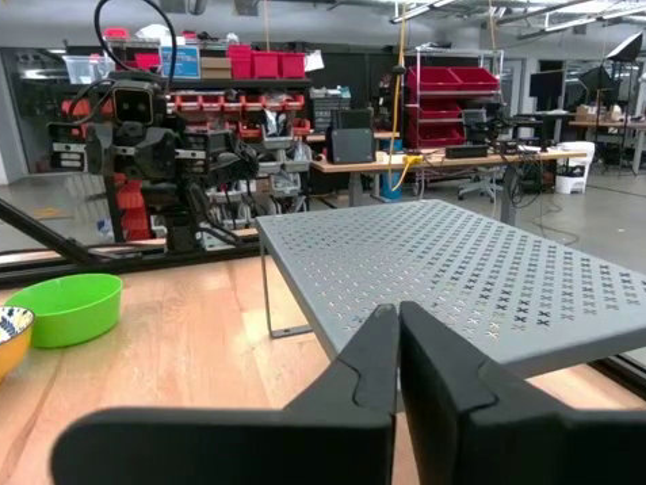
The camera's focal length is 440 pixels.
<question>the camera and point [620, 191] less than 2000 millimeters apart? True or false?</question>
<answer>False</answer>
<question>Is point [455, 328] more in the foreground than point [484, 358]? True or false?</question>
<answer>False</answer>
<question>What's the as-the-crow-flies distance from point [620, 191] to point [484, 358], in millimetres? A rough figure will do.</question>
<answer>5900 millimeters</answer>
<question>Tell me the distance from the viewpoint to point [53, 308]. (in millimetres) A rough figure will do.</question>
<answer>570 millimeters</answer>
